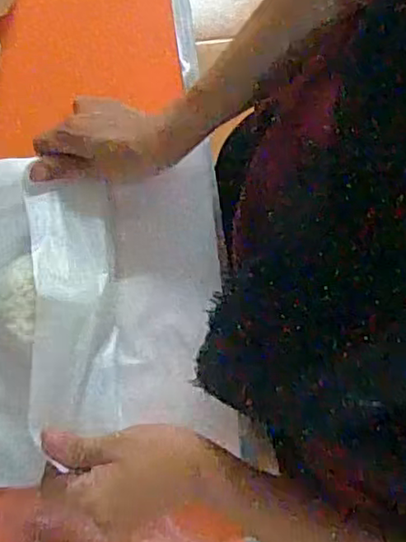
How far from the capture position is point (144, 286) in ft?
1.630

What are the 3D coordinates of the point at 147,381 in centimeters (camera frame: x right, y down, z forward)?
(-4.2, 8.0, 48.4)

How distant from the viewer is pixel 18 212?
19.71 inches

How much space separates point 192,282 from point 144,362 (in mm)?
69

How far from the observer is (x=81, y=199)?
1.578ft

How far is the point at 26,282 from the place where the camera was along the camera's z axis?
44.7cm

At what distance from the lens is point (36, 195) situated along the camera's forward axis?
464 millimetres

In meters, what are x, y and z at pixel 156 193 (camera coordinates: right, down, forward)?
(-0.037, -0.061, 0.489)

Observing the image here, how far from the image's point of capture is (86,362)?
1.538 feet

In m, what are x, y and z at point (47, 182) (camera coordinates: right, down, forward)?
(-0.118, -0.067, 0.470)

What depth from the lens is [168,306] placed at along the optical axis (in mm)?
497

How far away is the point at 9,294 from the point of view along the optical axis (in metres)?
0.448

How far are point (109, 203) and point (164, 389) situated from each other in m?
0.144

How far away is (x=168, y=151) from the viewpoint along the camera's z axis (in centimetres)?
46.7
